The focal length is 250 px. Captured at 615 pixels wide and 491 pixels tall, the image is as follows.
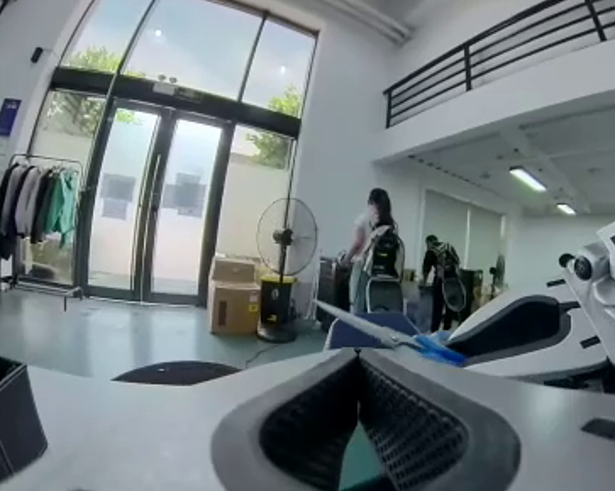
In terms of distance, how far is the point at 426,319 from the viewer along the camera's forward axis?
12.303 ft

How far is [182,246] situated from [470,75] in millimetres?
4343

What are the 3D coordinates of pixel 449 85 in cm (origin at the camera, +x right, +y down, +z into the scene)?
(188.2, -219.7, 273.1)

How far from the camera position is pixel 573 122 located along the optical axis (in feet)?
5.677

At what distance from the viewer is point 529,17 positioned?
59.87 inches

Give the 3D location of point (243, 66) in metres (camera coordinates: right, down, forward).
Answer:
(-1.076, -2.683, 3.385)

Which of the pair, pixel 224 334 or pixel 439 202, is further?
pixel 439 202

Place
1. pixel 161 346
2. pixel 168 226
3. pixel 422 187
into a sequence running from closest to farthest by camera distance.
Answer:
pixel 161 346, pixel 168 226, pixel 422 187

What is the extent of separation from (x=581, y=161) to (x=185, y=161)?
5.839 m

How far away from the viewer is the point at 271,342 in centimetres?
267.0

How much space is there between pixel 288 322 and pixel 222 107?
306.3 centimetres

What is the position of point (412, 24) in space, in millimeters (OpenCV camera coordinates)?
(1745, -4000, 3360)

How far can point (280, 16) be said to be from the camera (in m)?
3.415

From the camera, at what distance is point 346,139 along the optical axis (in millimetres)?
3801

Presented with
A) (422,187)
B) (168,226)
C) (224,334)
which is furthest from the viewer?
(422,187)

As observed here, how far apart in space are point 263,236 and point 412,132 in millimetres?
2522

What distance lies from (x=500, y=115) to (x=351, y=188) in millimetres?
2374

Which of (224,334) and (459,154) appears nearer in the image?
(224,334)

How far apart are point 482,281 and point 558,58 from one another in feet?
14.191

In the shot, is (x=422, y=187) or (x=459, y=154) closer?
(x=459, y=154)

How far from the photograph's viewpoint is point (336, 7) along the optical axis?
3.281 meters

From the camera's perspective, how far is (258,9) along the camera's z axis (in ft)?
10.806

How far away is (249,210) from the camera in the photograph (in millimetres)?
3627
